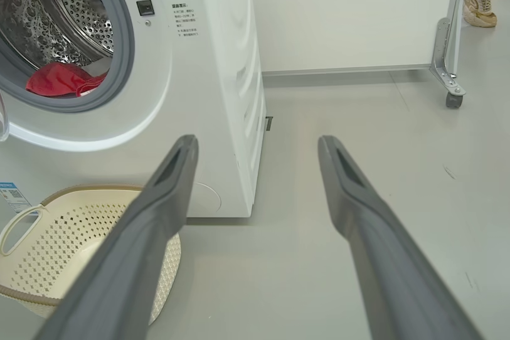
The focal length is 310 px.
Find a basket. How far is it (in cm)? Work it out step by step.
Position in the image: (32, 272)
Opposite edges: (8, 296), (89, 186)
Span in pixels = √((89 - 8)² + (296 - 186)²) = 137 px
Real span ≈ 22.8 cm
Depth = focal length × real span / span in pixels = 310 × 22.8 / 137 = 51.6 cm
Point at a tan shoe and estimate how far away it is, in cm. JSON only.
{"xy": [478, 15], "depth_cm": 135.4}
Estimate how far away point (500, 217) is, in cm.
58.1
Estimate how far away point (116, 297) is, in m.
0.061
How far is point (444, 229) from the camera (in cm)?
58.1
